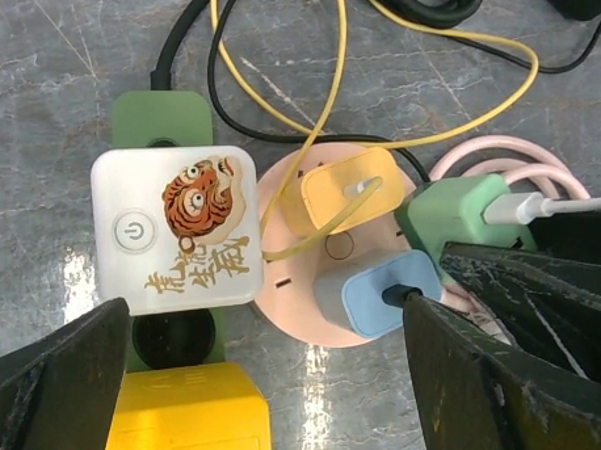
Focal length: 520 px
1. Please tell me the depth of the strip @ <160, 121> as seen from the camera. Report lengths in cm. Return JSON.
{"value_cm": 23.4}
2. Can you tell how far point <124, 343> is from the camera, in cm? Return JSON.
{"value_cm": 14.0}
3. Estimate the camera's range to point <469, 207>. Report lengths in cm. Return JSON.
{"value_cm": 19.4}
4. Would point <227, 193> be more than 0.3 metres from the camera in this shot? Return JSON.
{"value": false}
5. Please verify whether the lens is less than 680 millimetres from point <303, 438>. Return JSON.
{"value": true}
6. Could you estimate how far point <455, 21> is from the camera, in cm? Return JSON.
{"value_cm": 28.1}
